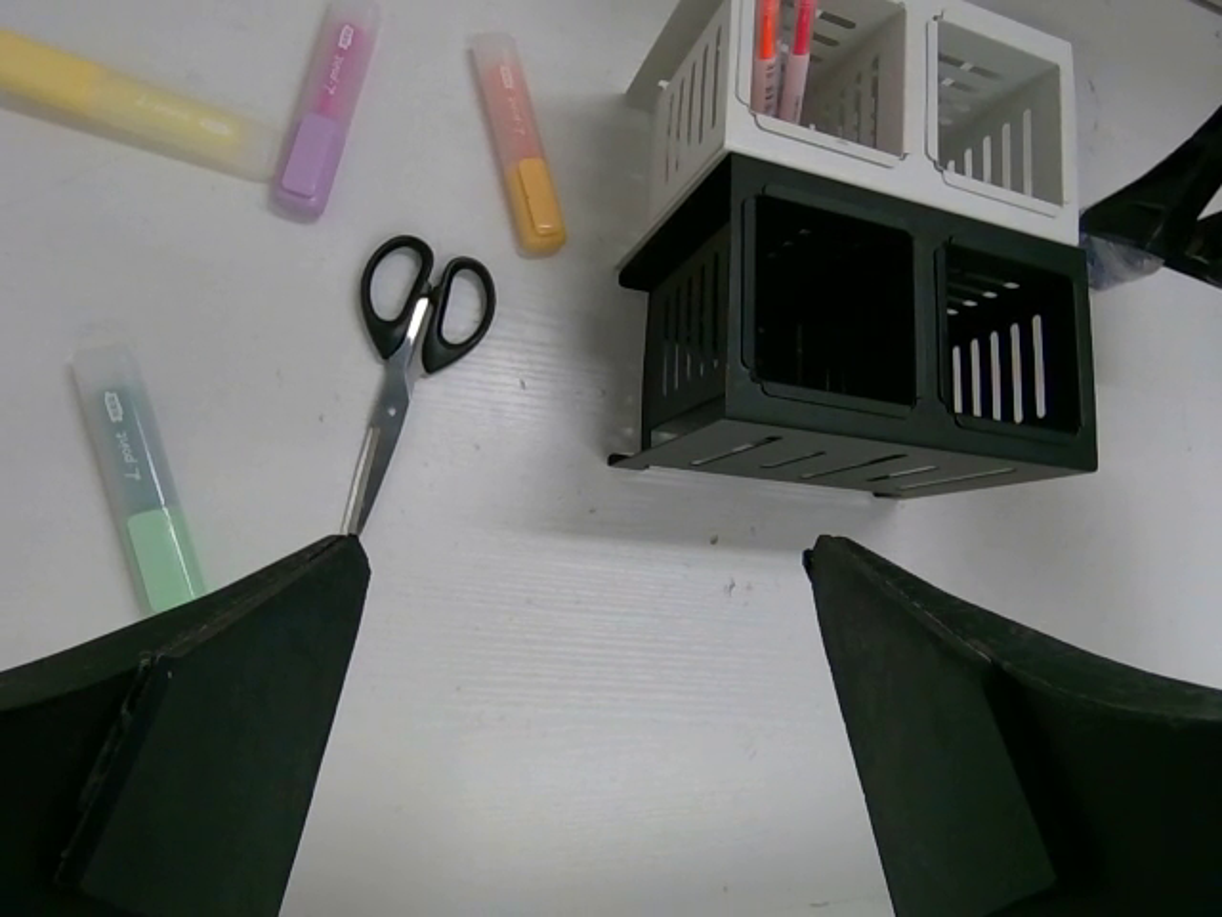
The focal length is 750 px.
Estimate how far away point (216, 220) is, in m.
0.340
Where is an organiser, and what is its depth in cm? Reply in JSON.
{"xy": [986, 90], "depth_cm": 37.4}
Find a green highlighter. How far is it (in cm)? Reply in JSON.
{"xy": [142, 495], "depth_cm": 30.4}
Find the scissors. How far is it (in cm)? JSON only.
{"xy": [405, 335], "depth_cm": 35.8}
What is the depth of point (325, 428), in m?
0.344
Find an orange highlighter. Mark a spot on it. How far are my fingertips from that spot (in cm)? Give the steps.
Where the fingertips would meet: pixel (586, 551), depth ≈ 14.9 cm
Orange highlighter: pixel (499, 65), depth ≈ 38.6 cm
Ahead = object depth - fingertip depth = 38.6 - 14.9 = 23.7 cm
Right of the fingertips ≈ -5.5 cm
Down from the fingertips ≈ -22.6 cm
Total distance = sqrt(ahead^2 + right^2 + down^2) = sqrt(23.7^2 + (-5.5)^2 + (-22.6)^2) = 33.2 cm
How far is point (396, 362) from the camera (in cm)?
35.5
